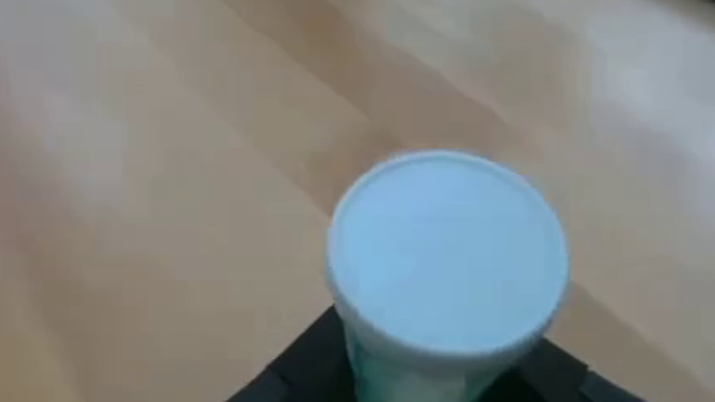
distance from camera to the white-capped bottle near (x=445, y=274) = 0.05 m.
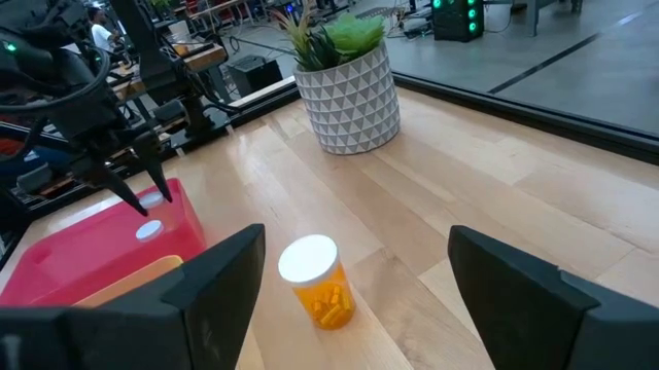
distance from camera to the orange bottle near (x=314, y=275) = 0.23 m.
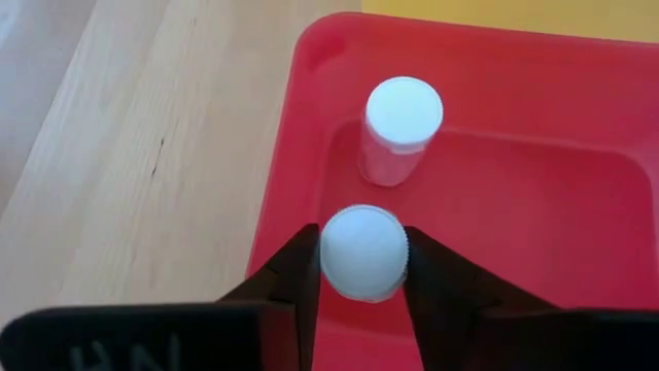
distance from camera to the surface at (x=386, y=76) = 0.14 m.
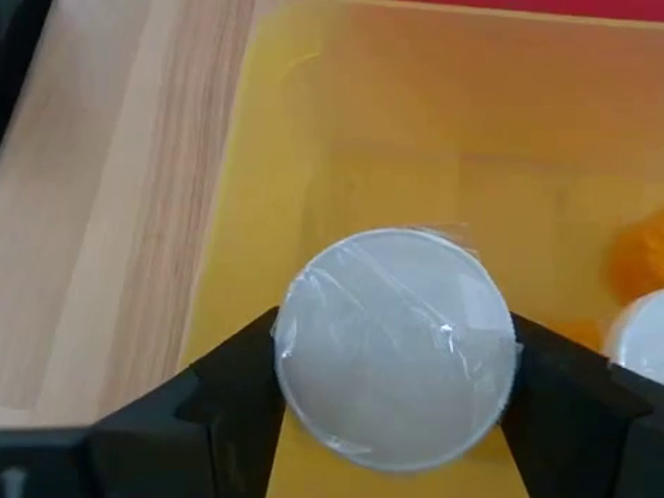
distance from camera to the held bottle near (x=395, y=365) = 0.08 m.
